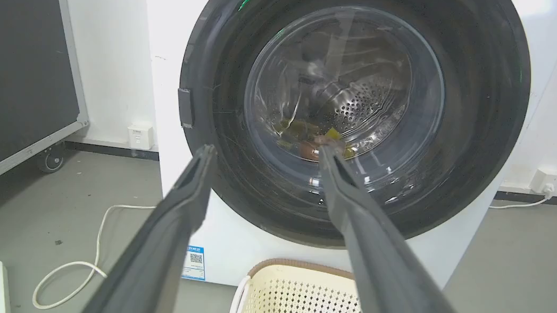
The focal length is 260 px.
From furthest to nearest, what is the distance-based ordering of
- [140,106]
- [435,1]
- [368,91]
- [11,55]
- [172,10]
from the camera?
[140,106], [11,55], [368,91], [172,10], [435,1]

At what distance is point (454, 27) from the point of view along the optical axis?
0.321 metres

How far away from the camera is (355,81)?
42.7 cm

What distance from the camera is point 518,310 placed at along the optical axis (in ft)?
2.217

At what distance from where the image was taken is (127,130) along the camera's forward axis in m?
1.104

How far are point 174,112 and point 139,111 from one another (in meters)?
0.757

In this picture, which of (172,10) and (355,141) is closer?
(172,10)

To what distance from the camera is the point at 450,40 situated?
1.091 feet

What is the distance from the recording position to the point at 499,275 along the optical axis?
2.529 feet

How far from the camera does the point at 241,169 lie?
452 mm

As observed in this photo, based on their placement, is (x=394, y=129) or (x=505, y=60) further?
(x=394, y=129)

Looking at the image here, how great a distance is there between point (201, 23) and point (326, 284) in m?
0.549

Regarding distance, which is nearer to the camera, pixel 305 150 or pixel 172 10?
pixel 172 10

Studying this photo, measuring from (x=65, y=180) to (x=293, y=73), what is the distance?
3.423ft

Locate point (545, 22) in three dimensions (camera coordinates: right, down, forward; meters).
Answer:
(0.370, -0.185, 0.337)

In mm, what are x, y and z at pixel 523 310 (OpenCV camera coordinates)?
(629, 397, 677)

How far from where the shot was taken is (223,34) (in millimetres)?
352

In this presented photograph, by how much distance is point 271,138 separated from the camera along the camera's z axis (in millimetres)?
480

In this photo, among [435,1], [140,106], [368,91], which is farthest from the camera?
[140,106]

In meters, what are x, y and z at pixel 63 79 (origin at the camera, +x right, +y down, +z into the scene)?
(-0.815, -0.290, 0.919)

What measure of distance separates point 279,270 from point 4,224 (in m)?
0.875

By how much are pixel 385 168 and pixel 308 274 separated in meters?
0.277

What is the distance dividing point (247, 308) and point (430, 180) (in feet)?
1.336
